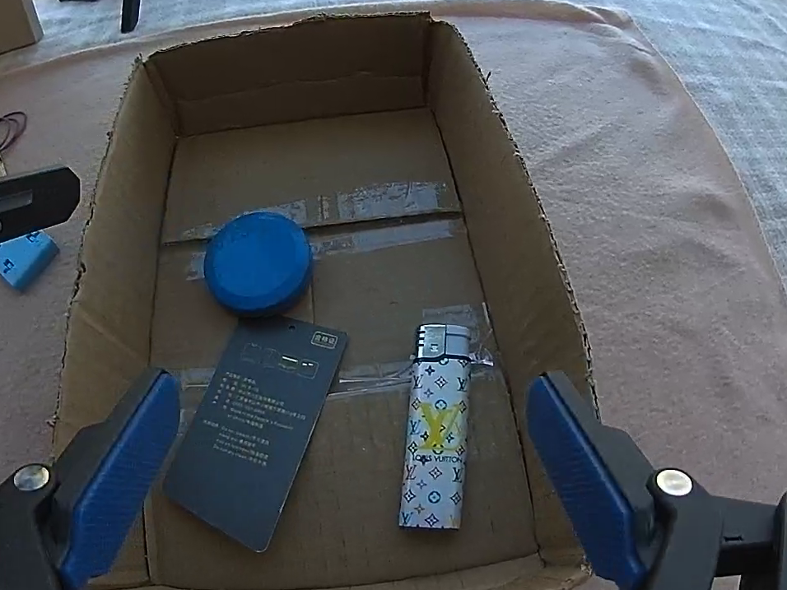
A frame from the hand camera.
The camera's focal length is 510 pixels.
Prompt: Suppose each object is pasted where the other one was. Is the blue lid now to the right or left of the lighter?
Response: right

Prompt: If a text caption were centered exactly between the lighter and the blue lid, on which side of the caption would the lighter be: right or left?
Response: right

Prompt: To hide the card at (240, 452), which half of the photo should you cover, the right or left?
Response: left

